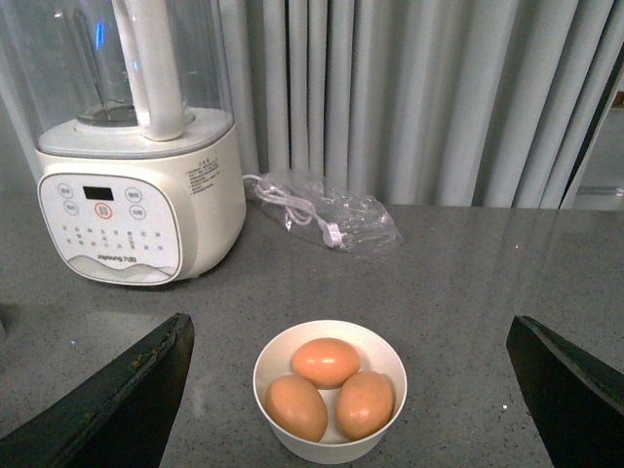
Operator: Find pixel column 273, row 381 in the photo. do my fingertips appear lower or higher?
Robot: higher
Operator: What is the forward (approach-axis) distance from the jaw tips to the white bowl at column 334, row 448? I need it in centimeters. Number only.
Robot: 7.7
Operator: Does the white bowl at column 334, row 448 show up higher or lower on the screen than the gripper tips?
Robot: lower
